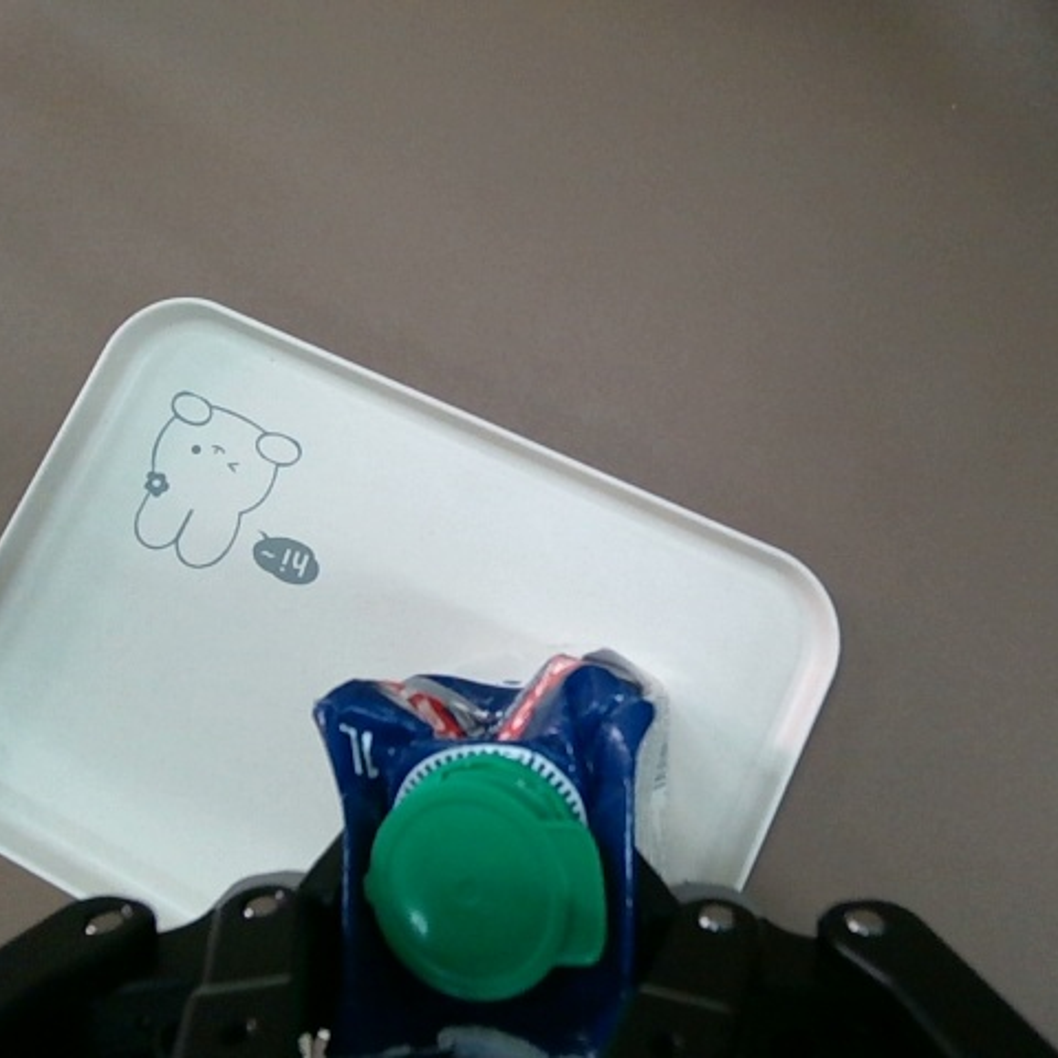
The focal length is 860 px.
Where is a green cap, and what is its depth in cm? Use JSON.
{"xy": [486, 882], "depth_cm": 11.4}
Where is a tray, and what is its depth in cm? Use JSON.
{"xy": [109, 726], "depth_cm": 32.8}
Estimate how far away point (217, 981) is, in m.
0.10
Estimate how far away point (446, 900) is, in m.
0.12
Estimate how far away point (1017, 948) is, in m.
0.29
